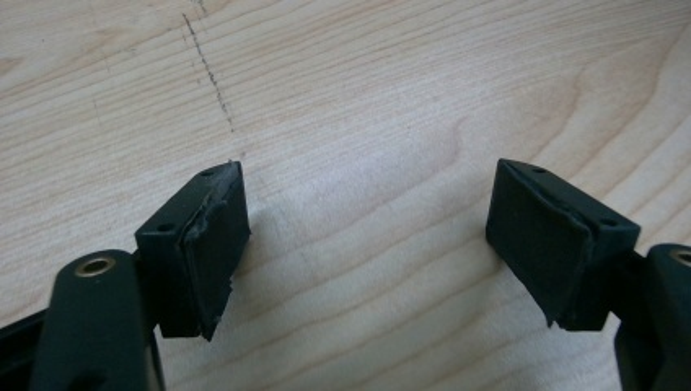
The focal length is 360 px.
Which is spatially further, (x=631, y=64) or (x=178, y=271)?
(x=631, y=64)

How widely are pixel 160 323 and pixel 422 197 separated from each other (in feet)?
0.253

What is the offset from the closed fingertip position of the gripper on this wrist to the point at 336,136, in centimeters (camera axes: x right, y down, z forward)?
(-0.8, -1.6, 1.2)

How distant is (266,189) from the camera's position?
0.111 metres

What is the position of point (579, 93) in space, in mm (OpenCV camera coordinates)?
(86, -38, 130)

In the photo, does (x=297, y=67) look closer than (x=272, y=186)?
No

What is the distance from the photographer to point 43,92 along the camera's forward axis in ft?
0.413

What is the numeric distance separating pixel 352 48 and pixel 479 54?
1.95 inches

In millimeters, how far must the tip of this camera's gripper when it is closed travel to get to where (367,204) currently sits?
8

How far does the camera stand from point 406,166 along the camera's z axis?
11.5cm

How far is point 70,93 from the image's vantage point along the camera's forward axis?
12.6cm

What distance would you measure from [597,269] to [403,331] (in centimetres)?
4.8

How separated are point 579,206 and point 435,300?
4.4 cm

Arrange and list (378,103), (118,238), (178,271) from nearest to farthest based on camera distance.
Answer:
(178,271), (118,238), (378,103)

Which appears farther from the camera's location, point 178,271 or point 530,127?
point 530,127

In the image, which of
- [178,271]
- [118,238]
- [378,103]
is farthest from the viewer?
[378,103]

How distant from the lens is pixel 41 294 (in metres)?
0.097

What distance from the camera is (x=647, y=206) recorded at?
4.35 inches

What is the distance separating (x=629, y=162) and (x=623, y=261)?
0.234 feet

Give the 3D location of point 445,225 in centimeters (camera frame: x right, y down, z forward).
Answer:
(3.0, 0.9, 10.7)

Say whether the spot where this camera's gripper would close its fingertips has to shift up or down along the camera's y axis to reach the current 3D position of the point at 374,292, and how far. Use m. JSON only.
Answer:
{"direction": "down", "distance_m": 0.031}

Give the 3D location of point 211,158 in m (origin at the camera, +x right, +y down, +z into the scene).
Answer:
(-0.044, -0.012, 0.115)

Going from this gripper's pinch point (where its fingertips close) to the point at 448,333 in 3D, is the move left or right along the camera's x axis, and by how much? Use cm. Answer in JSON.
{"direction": "right", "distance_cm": 2.3}

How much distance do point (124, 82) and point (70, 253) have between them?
6.4 centimetres

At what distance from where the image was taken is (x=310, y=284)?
9.9cm

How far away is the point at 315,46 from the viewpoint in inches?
5.40

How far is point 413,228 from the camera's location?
0.106 metres
